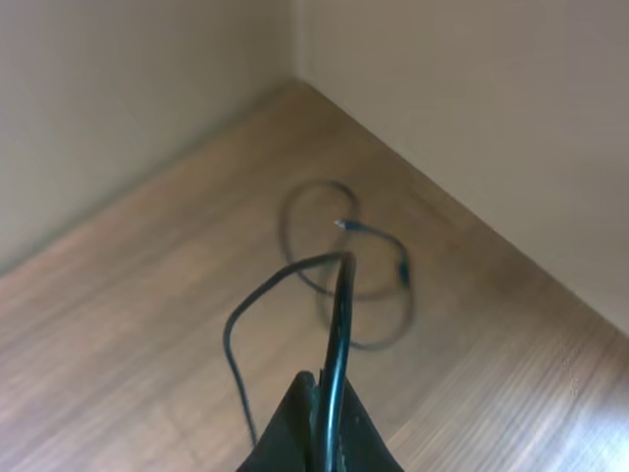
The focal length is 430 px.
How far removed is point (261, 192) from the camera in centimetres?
65.2

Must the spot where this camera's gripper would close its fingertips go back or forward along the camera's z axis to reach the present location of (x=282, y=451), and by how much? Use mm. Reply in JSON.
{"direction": "back", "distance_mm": 35}

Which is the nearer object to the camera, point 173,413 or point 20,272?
point 173,413

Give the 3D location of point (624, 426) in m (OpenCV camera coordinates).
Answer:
(0.371, 0.228, 0.496)

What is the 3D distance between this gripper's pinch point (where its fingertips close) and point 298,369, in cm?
45.3

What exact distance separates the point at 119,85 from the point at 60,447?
43.7cm

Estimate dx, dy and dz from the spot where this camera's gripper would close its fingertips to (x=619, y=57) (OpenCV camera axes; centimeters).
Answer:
(26.2, -18.9, 26.3)

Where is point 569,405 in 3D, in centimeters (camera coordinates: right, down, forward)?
(31.0, 20.6, 50.7)

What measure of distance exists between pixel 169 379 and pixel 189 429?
0.211 ft

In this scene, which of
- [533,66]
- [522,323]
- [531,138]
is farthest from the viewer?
[522,323]

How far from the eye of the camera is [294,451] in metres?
0.06

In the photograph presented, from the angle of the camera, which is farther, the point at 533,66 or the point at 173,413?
the point at 173,413

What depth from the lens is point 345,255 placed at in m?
0.60

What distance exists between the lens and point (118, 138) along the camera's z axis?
1.928ft

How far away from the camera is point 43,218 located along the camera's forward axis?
1.929 feet

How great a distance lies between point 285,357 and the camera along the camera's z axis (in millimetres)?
536

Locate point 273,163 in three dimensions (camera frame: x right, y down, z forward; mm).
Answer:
(-65, -116, 677)

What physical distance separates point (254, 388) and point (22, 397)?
0.916ft

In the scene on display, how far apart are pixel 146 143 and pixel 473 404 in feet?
1.86

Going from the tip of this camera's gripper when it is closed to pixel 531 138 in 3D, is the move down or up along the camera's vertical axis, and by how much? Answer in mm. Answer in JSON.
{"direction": "up", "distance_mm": 146}

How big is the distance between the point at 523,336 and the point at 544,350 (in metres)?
0.03

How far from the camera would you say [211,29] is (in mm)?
573

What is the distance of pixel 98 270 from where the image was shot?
23.29 inches

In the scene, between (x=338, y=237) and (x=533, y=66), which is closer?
(x=533, y=66)

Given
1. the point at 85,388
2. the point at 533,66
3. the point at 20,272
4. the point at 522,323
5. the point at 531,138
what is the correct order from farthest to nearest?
1. the point at 20,272
2. the point at 522,323
3. the point at 85,388
4. the point at 531,138
5. the point at 533,66

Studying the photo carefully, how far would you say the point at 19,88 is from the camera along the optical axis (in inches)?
17.87

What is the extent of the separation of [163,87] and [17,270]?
32.5 cm
